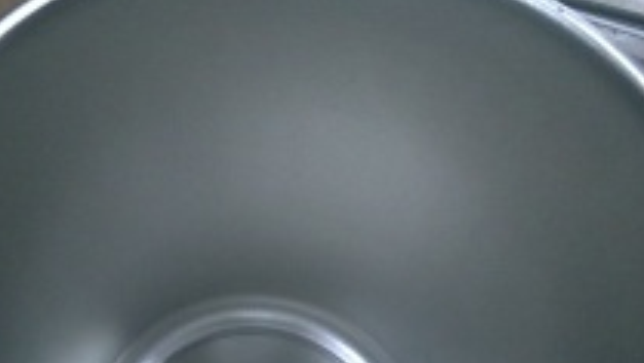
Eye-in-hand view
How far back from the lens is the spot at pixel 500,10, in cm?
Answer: 9.1 centimeters
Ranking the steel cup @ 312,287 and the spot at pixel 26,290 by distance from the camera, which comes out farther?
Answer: the steel cup @ 312,287
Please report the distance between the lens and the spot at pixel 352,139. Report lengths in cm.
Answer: 10.6 centimeters
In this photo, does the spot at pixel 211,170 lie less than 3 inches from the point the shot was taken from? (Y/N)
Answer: N
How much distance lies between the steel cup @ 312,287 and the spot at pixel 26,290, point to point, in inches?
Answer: 2.3 inches
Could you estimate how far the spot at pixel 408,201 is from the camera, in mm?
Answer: 108 millimeters
